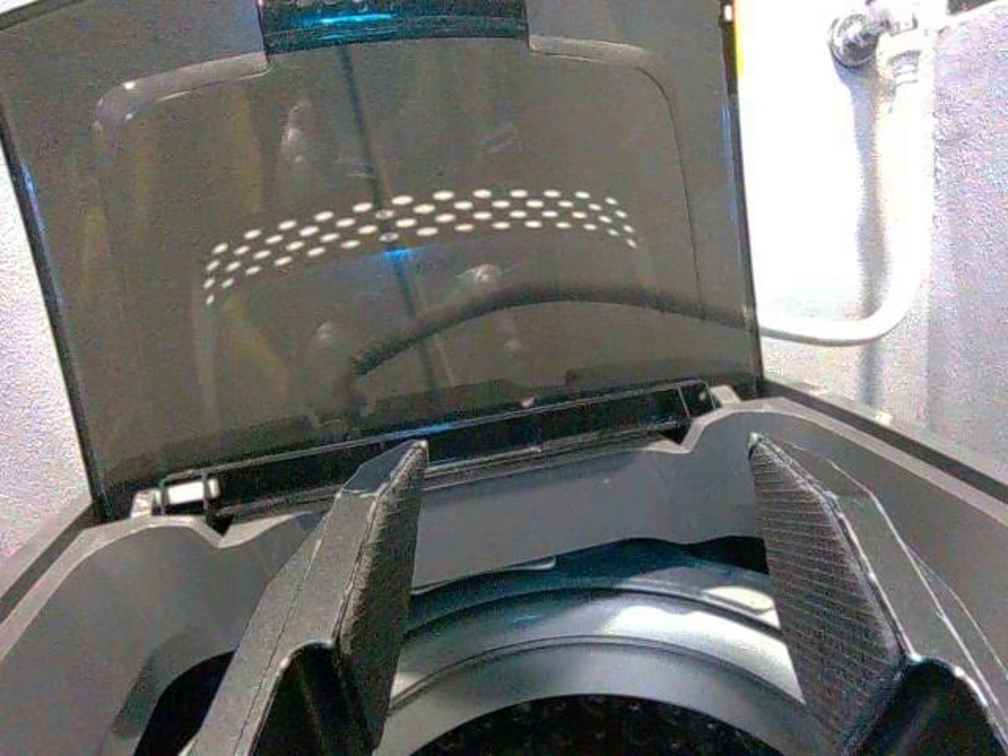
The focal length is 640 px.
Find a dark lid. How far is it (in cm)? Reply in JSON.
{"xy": [358, 219], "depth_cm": 37.5}
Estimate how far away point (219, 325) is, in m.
0.366
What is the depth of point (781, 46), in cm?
65.6
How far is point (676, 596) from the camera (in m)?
0.440
